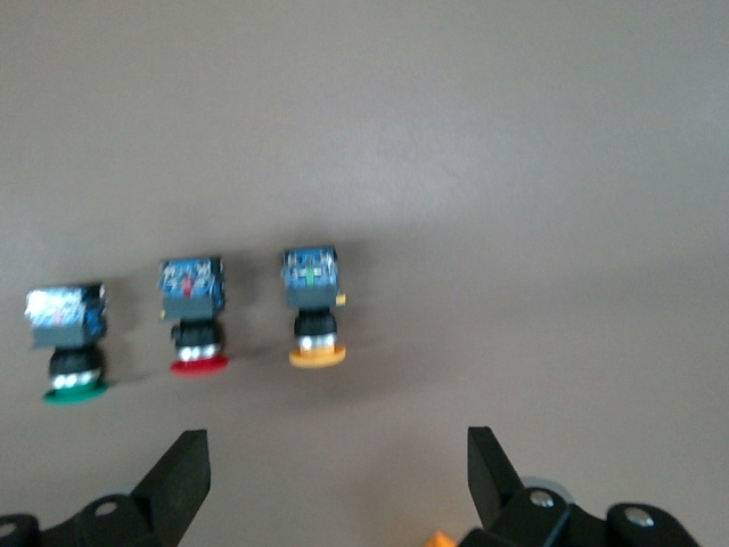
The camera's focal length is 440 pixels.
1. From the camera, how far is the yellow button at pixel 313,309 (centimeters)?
30.2
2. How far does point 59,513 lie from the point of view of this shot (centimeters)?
33.7
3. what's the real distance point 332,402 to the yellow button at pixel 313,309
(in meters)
0.080
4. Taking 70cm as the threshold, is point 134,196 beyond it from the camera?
no
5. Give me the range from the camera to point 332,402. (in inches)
13.1
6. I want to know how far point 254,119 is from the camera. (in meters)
0.303
